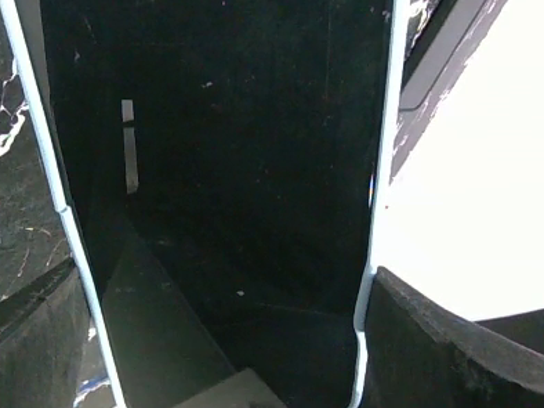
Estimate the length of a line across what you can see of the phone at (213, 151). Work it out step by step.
Physical size ≈ 7.5 cm
Endpoints: (43, 164), (393, 139)
Apparent size = √((393 − 43)² + (164 − 139)²) = 351 px
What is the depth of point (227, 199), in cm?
12.4
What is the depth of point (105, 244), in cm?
13.1
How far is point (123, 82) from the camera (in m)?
0.110
